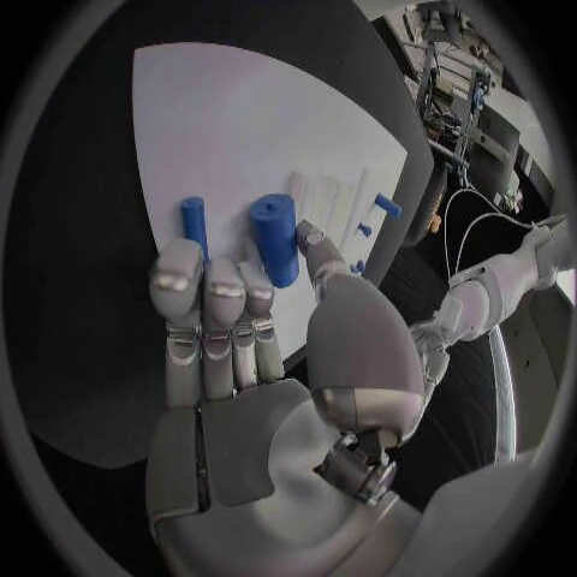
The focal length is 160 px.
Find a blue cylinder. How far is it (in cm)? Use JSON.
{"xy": [273, 219], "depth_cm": 10.3}
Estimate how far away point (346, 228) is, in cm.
21.4
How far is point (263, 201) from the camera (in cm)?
11.3
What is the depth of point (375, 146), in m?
0.16
